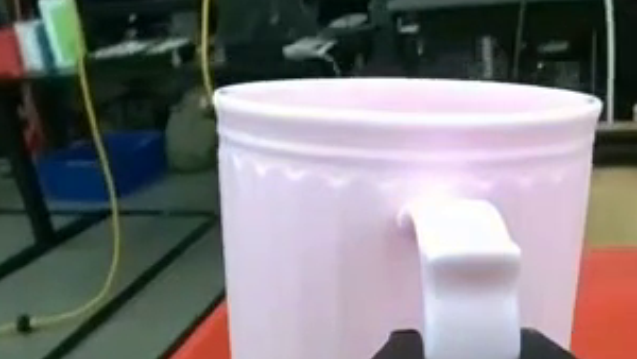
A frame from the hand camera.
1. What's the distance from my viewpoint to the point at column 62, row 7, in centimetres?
212.2
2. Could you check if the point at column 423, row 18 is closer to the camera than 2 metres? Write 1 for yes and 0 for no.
1
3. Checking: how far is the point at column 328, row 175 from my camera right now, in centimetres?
11.2
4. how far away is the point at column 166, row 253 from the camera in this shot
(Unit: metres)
2.562
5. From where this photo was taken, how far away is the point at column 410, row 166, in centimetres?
10.9
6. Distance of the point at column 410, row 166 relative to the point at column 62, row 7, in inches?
86.8
